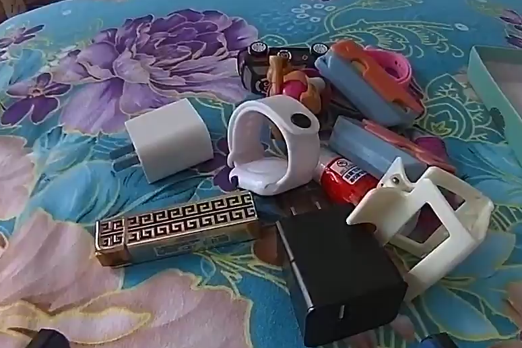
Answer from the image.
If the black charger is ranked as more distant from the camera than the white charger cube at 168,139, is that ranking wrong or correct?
wrong
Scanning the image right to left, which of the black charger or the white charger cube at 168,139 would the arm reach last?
the white charger cube
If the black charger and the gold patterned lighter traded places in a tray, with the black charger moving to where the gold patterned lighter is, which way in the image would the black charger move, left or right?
left
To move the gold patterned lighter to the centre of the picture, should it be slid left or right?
right
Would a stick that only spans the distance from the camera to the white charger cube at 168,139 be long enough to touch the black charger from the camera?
yes
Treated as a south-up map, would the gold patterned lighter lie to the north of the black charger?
no
